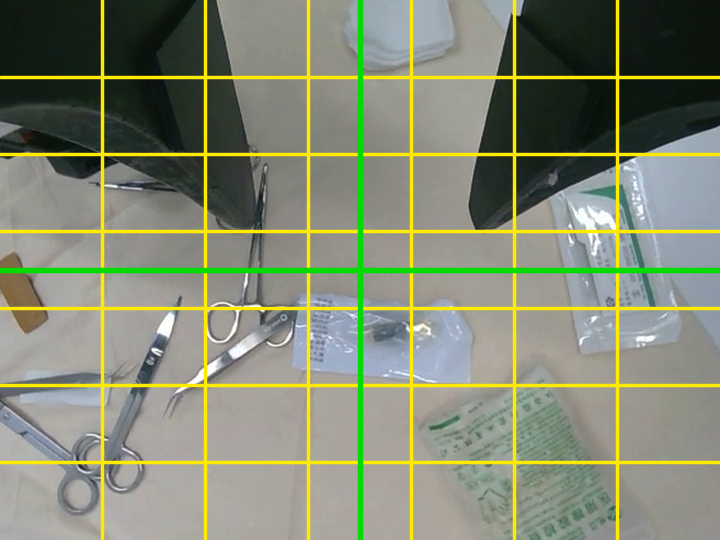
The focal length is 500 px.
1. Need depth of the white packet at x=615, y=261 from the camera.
31.2 cm
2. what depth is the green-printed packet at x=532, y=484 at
27.6 cm
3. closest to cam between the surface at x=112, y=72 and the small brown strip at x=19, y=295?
The surface at x=112, y=72
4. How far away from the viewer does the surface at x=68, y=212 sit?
36.5 cm
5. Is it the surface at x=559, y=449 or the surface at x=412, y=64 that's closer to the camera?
The surface at x=559, y=449
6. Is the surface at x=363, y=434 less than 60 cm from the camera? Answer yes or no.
Yes
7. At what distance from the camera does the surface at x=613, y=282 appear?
31.0 cm
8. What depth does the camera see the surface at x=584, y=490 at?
27.7 cm
